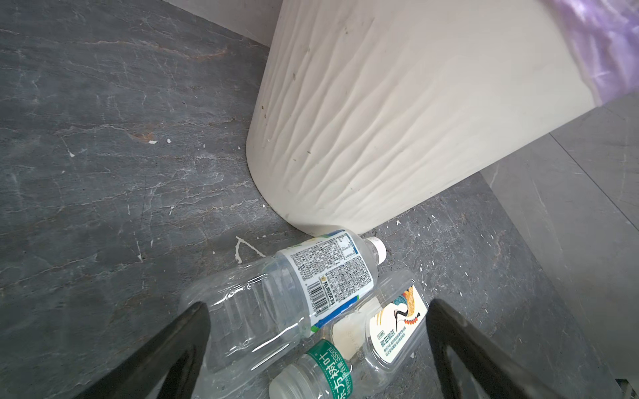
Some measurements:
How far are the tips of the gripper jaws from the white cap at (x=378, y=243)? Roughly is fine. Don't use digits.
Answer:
Seventeen centimetres
